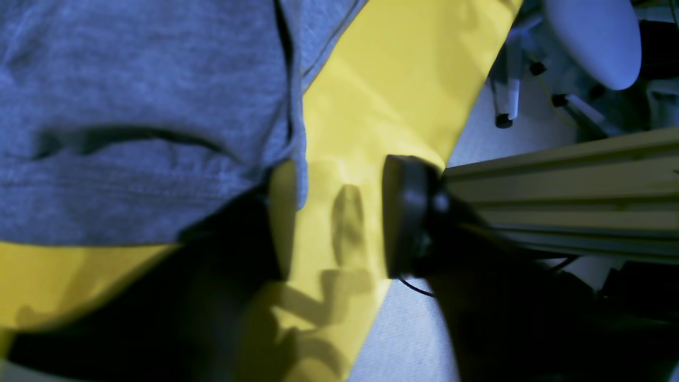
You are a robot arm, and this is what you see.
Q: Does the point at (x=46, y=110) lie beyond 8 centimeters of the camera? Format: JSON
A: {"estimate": true}
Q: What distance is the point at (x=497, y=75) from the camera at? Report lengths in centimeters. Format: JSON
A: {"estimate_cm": 124.3}
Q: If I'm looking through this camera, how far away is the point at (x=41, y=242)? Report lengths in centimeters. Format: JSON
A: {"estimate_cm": 10.9}
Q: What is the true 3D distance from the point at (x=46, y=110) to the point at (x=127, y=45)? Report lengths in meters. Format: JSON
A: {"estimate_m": 0.039}
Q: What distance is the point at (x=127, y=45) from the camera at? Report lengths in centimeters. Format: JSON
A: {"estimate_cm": 11.9}
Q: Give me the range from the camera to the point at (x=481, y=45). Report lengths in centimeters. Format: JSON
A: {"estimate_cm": 22.3}
